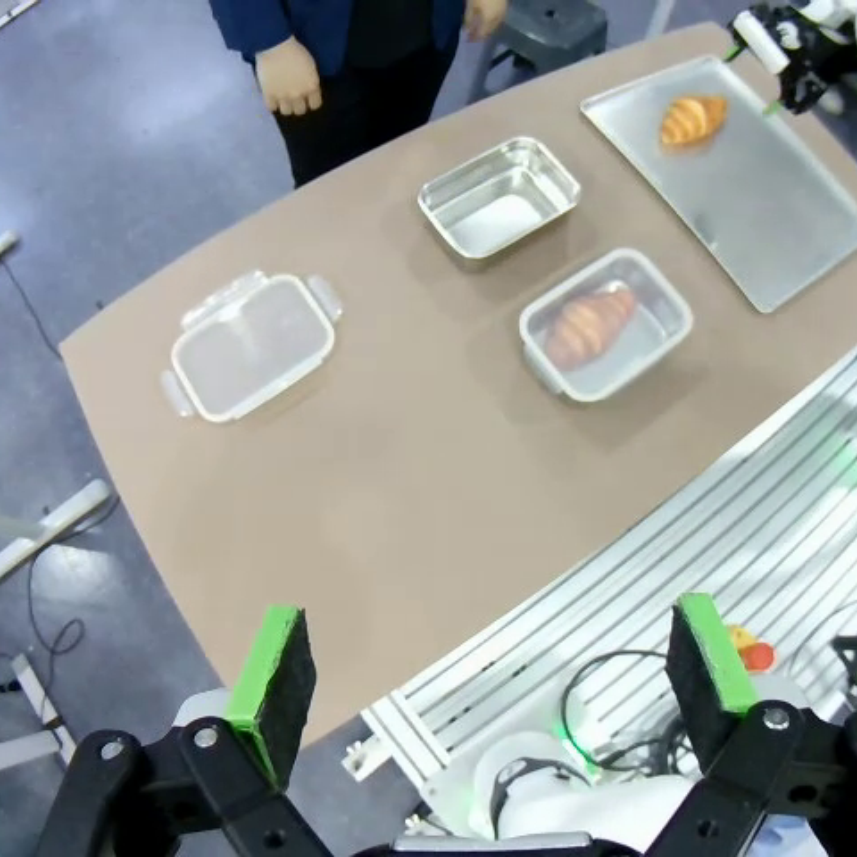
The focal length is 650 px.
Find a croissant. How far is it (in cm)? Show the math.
Pixel: (588, 325)
Opposite edges: (568, 303), (611, 345)
Size in the image = √((611 - 568)² + (345 - 303)²) = 60 px
Actual size ≈ 7.3 cm
Distance from the camera = focal length · actual size / size in the image = 650 · 7.3 / 60 = 79.1 cm
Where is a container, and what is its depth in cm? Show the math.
Pixel: (659, 322)
Opposite edges: (569, 278), (638, 376)
Size in the image = √((638 - 569)² + (376 - 278)²) = 120 px
Actual size ≈ 14.0 cm
Distance from the camera = focal length · actual size / size in the image = 650 · 14.0 / 120 = 75.8 cm
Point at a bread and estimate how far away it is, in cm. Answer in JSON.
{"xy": [695, 116], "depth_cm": 83.4}
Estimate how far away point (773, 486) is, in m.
0.89
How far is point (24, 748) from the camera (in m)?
1.15
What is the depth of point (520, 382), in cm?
75.7
